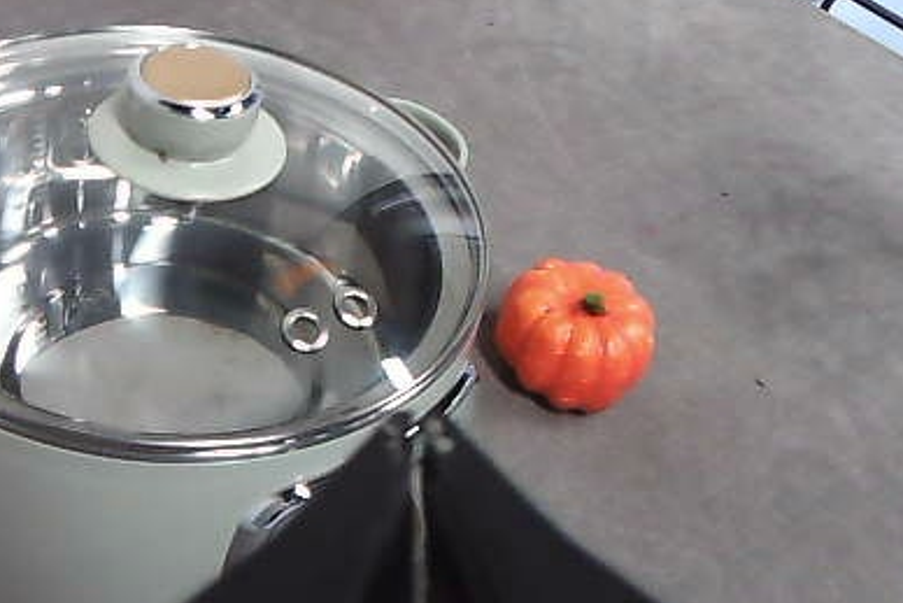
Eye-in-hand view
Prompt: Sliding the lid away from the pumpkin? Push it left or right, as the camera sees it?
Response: Left.

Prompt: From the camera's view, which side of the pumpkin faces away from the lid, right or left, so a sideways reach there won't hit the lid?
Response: Right.

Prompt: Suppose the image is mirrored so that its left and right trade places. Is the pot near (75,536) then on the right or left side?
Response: Right.

